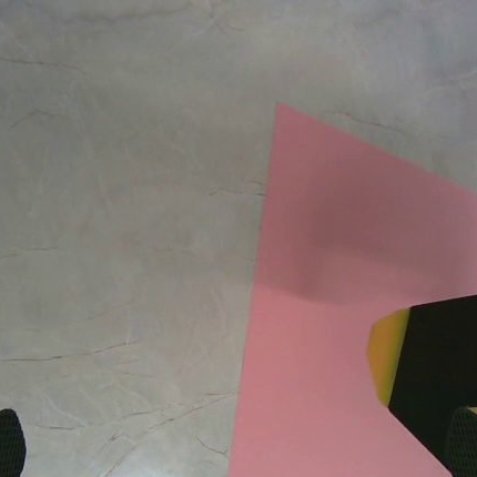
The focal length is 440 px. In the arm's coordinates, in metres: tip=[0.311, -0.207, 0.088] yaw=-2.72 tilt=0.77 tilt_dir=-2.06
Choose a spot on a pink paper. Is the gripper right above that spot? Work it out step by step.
Pink paper: at (367, 235)
Going straight down, the gripper lands at: (109, 369)
Error right in the picture ≈ 0.136 m
Error up in the picture ≈ 0.049 m
Picture right, in the arm's axes = (cos(yaw), sin(yaw)) = (cos(-2.72), sin(-2.72)) = (-0.912, -0.409)
Picture up, in the arm's axes = (-sin(yaw), cos(yaw)) = (0.409, -0.912)
Move = error right × picture right + error up × picture up = 0.136 × (-0.912, -0.409) + 0.049 × (0.409, -0.912) = (-0.104, -0.100) m
New position = tip + move = (0.311, -0.207) + (-0.104, -0.100) = (0.207, -0.307) m
Length of the move = √((-0.104)² + (-0.100)²) = 0.144 m
Lined up (within 0.02 m)? 0.144 ≥ 0.02, so no
